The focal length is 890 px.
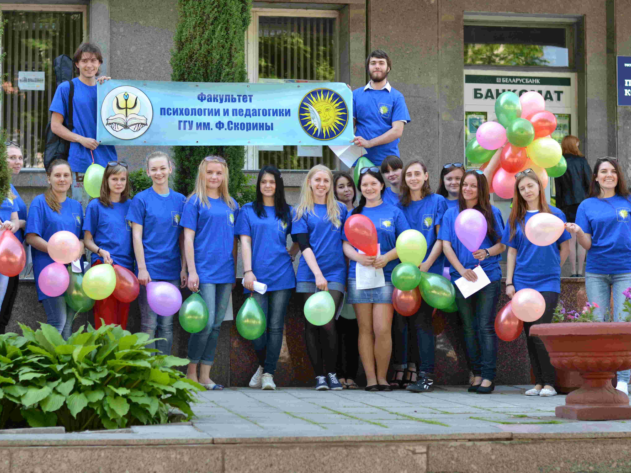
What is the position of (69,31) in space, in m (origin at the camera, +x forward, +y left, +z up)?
(12.47, 3.47, 2.89)

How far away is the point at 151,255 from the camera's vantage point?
802cm

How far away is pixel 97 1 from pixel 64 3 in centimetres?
60

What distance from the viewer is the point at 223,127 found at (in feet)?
29.5

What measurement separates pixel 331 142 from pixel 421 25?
4.61 metres

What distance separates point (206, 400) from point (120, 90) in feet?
11.1

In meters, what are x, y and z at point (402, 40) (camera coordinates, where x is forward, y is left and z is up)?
(12.80, -1.25, 2.82)

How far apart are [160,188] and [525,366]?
4068 millimetres

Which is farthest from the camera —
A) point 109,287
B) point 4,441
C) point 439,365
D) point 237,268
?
point 237,268

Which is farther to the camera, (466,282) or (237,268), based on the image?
(237,268)

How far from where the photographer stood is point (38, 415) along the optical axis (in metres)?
5.12

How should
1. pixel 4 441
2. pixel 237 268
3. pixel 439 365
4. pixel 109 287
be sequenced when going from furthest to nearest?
pixel 237 268
pixel 439 365
pixel 109 287
pixel 4 441

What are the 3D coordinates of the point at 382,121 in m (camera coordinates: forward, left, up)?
(9.13, -0.69, 1.19)

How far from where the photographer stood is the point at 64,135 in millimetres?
8524

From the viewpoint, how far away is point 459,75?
13.0 meters

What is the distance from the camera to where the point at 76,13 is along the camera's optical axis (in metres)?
12.5

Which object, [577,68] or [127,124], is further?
[577,68]

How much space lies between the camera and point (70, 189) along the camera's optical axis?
9.07m

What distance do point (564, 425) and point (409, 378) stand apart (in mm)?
3050

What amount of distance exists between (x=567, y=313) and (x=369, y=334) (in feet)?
6.86

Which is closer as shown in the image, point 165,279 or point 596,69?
point 165,279

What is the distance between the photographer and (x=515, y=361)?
29.6ft

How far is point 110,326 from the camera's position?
18.5 ft
